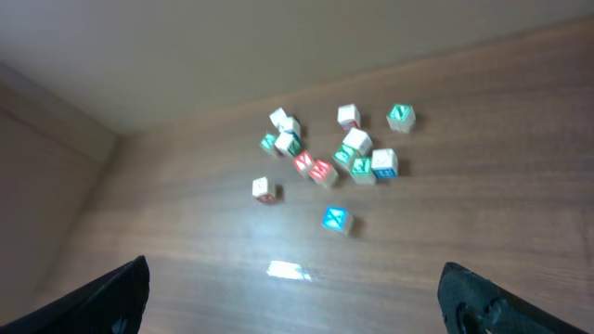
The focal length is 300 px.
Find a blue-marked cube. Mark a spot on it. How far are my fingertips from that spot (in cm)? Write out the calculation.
Where the fingertips would meet: pixel (293, 276), depth ≈ 9.5 cm
Blue-marked cube: pixel (337, 222), depth ≈ 41.9 cm
Ahead = object depth − fingertip depth = 41.9 − 9.5 = 32.4 cm
Right of the fingertips ≈ 6.0 cm
Down from the fingertips ≈ 4.3 cm
Straight-line distance = √(ahead² + right² + down²) = √(32.4² + 6.0² + 4.3²) = 33.2 cm
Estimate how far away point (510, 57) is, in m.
0.44
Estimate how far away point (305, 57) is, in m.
0.58
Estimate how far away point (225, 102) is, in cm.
74.8
